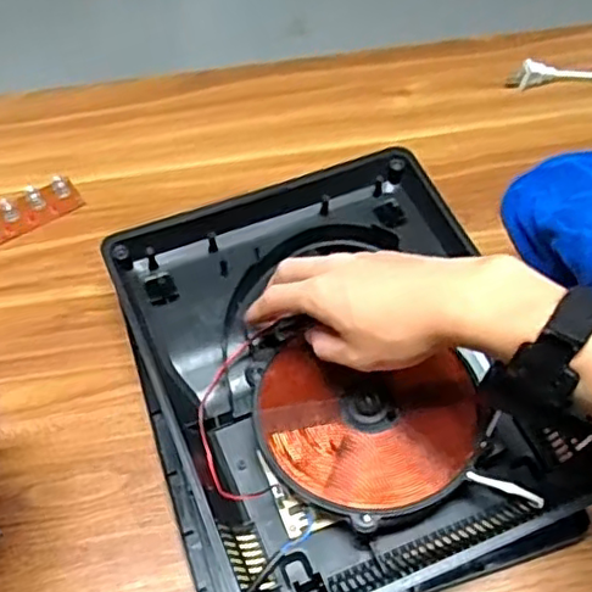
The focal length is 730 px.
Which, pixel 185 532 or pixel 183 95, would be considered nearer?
pixel 185 532

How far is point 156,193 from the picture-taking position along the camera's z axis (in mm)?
683

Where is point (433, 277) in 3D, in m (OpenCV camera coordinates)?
(0.079, -0.010, 0.426)

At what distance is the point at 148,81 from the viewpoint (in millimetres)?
790

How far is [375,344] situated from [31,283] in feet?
1.110

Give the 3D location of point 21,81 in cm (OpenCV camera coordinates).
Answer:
(-87.0, -66.5, 246.8)

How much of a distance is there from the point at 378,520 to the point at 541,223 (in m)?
0.291

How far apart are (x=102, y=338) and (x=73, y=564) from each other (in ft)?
0.609

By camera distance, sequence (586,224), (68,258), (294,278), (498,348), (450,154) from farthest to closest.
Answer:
(450,154) → (68,258) → (586,224) → (294,278) → (498,348)

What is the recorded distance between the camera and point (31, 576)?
487mm

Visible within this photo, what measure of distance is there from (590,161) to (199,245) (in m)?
0.346

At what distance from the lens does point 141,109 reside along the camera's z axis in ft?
2.490

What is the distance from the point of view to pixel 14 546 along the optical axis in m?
0.498

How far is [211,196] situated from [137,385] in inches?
7.83

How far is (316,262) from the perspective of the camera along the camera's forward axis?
1.583 feet

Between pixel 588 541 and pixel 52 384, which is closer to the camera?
pixel 588 541

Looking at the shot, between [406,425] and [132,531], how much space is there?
8.21 inches

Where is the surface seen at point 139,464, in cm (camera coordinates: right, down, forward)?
(-11.7, 12.6, 53.3)

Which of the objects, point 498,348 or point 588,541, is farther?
point 588,541

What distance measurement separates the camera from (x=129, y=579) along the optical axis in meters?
0.484

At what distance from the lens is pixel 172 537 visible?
496 mm

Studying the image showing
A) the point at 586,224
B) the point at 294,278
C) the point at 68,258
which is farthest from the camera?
the point at 68,258

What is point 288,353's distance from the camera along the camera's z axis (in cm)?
53.1
